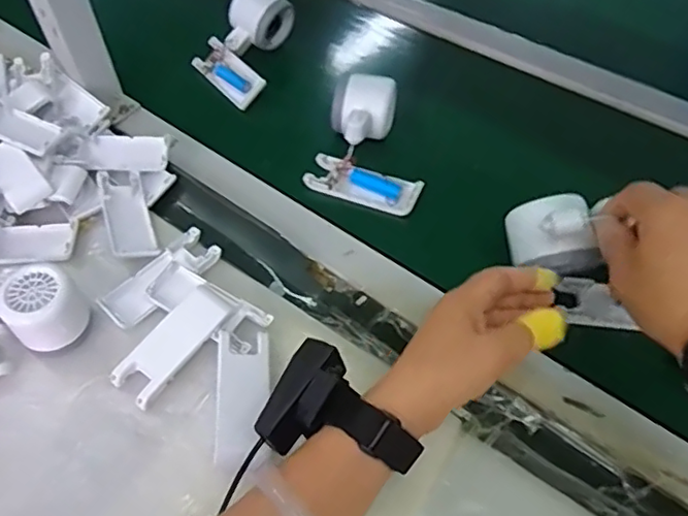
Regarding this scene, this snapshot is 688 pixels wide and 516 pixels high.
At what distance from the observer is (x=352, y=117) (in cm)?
57.5

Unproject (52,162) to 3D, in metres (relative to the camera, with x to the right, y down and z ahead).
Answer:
(-0.271, -0.087, 0.537)

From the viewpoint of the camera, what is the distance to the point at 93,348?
0.46m

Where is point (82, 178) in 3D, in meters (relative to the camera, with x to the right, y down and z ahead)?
(-0.245, -0.073, 0.542)

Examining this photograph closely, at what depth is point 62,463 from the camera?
40.6 cm

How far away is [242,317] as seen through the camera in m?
0.46

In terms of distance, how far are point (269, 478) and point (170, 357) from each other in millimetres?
148

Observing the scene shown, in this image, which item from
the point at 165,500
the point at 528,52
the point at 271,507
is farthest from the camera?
the point at 528,52

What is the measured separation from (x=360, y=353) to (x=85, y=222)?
0.28m

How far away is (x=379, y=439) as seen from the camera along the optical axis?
33.7 centimetres

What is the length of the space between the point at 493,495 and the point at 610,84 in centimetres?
45.8

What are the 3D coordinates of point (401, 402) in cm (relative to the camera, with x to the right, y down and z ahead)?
(3.2, 8.4, 34.2)

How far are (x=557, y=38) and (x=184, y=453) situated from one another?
0.68 meters

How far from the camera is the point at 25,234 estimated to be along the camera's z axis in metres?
0.52

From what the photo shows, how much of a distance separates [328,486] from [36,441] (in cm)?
23.5

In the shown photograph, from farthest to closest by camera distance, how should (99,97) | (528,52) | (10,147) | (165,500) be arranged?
(528,52)
(99,97)
(10,147)
(165,500)

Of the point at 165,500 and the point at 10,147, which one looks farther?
the point at 10,147

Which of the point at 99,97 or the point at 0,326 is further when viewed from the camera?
the point at 99,97

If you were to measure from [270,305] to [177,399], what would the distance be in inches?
4.21

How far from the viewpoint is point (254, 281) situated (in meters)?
0.50

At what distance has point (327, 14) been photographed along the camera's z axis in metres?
0.77

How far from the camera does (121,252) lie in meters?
0.49

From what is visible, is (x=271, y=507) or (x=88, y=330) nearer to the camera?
(x=271, y=507)
